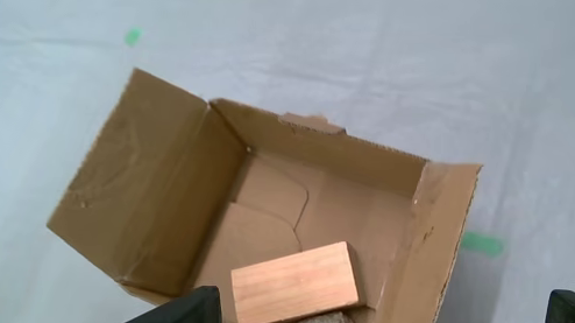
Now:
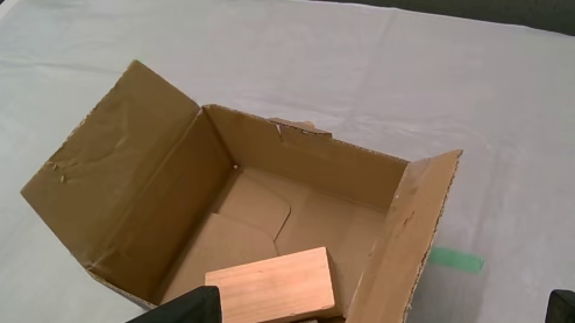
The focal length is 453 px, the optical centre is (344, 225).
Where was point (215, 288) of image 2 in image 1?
on the gripper
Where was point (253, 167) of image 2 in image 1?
[266, 150]
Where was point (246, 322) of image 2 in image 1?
[274, 319]
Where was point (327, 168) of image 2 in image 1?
[343, 157]
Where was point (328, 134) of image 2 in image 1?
[342, 131]
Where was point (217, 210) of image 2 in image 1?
[234, 199]
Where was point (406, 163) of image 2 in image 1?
[424, 162]
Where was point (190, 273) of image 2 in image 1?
[215, 266]
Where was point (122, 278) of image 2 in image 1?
[154, 282]
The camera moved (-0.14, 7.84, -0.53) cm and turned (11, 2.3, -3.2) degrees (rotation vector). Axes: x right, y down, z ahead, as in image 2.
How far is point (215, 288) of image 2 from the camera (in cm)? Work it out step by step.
In image 1: it moves with the camera, so can't triangulate
Depth by eye ≈ 10.6 cm
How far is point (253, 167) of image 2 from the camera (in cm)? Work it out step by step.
In image 1: (266, 150)
Lens distortion: small
Without the rotation = (266, 150) rotated by (-11, -2.3, 3.2) degrees = (250, 233)
Parallax in y = 233 - 167 = 66 px
Pixels from centre = 233 - 225 = 8 px
Depth = (focal length × move down - pixels from centre × move ahead) / parallax = (453 × 7.84 - 8 × (-0.53)) / 66 = (3551.52 - (-4.24)) / 66 = 3555.76 / 66 = 53.9 cm
